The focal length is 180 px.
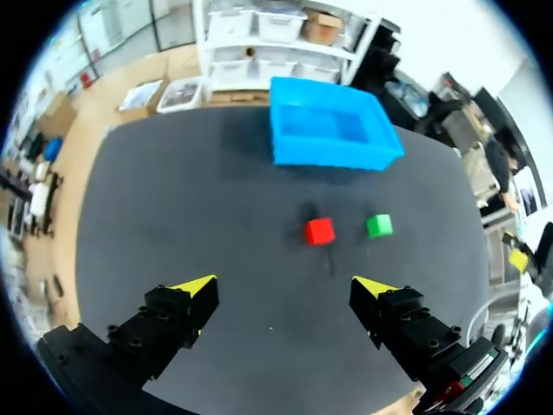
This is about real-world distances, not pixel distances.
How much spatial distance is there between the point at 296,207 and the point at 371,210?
0.136 meters

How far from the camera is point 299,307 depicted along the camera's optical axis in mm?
224

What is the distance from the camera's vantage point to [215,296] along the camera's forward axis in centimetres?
10.2

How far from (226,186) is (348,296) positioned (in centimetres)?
24.7

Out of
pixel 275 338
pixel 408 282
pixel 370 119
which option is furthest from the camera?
pixel 370 119

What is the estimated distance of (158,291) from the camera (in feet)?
0.230

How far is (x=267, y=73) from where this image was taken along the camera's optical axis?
111.8cm

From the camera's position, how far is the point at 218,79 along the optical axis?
44.24 inches

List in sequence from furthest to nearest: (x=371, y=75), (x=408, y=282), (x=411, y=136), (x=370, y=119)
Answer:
(x=371, y=75)
(x=411, y=136)
(x=370, y=119)
(x=408, y=282)

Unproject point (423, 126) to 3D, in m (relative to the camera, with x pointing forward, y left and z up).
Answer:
(0.845, -0.969, 0.552)

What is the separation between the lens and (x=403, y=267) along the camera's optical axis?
259mm

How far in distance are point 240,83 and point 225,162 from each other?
129.2 cm

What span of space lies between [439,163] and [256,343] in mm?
638

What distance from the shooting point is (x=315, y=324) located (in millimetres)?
217

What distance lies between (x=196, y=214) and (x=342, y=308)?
0.253m

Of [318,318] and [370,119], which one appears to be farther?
[370,119]

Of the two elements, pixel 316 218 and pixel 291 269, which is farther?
pixel 316 218

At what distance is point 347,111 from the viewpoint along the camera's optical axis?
357mm

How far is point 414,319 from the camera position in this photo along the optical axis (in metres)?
0.041

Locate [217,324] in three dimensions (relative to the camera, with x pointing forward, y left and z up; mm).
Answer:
(201, 80, -155)

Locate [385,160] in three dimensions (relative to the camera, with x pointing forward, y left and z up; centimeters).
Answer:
(28.0, -19.4, 8.6)

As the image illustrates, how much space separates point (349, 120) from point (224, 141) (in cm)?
27.2

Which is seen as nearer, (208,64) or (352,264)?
(352,264)
